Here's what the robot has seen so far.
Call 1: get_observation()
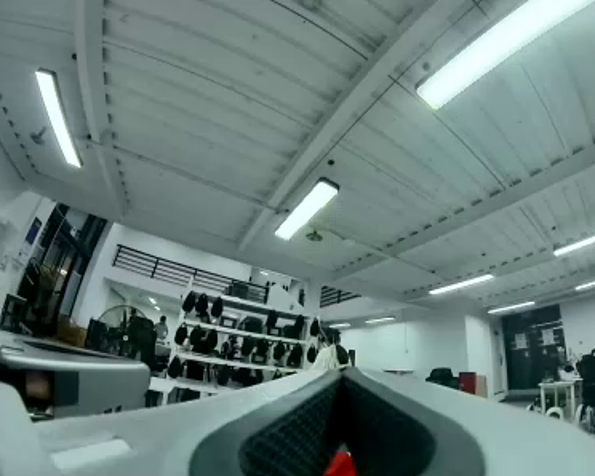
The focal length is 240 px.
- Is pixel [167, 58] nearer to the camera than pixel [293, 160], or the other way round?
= pixel [167, 58]
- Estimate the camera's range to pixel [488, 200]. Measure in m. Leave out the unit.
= 2.13
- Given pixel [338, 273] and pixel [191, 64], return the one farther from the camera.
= pixel [338, 273]
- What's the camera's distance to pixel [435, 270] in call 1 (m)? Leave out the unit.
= 4.02
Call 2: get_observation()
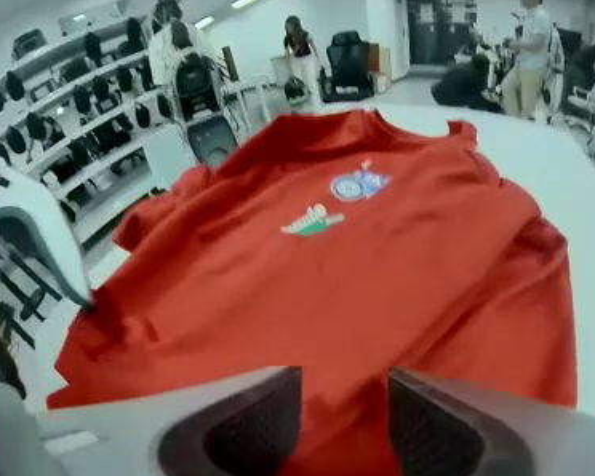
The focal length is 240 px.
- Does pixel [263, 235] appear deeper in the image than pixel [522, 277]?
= Yes.
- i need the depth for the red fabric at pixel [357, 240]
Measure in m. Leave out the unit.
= 0.20
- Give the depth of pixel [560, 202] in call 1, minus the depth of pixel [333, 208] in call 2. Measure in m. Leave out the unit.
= 1.59
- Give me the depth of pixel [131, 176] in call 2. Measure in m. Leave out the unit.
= 2.90
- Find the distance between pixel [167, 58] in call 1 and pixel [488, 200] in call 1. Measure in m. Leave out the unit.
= 3.23
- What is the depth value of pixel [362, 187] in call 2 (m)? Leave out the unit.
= 0.27
